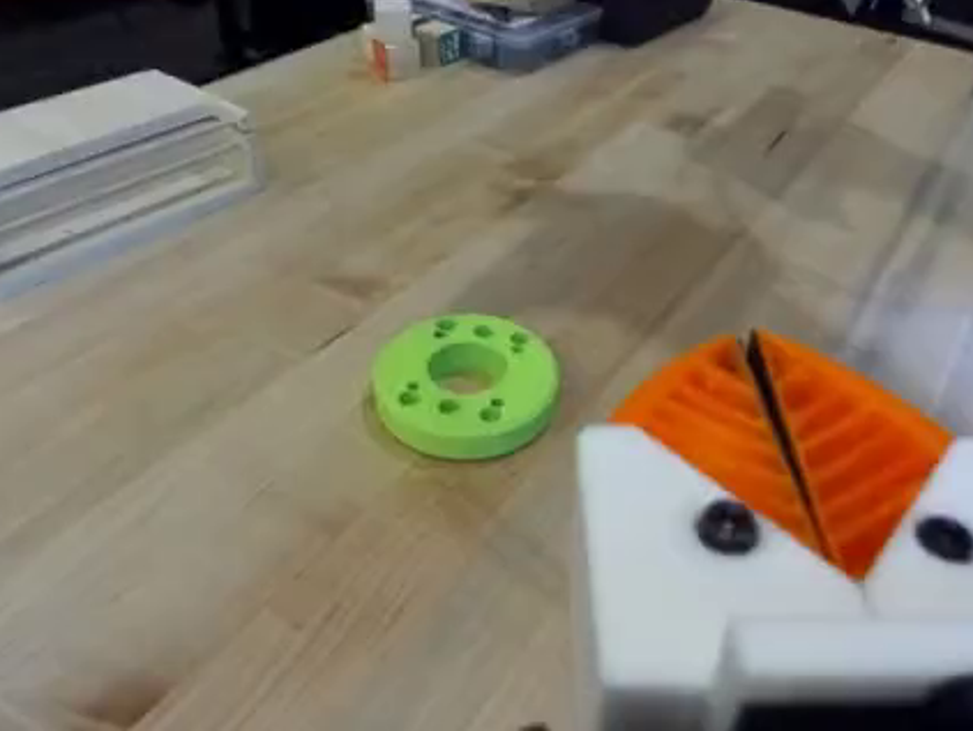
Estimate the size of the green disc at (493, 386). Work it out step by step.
Actual size: about 8.6 cm
Opposite edges: (374, 386), (559, 386)
Size in the image = 559 - 374 = 185 px
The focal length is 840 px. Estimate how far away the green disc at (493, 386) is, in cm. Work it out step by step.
Depth = focal length * actual size / size in the image = 840 * 8.6 / 185 = 39.0 cm
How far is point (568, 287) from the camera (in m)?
0.491
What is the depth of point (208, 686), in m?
0.290
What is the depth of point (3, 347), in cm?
42.3
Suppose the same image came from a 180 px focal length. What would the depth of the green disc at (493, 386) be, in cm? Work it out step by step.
Depth = focal length * actual size / size in the image = 180 * 8.6 / 185 = 8.4 cm
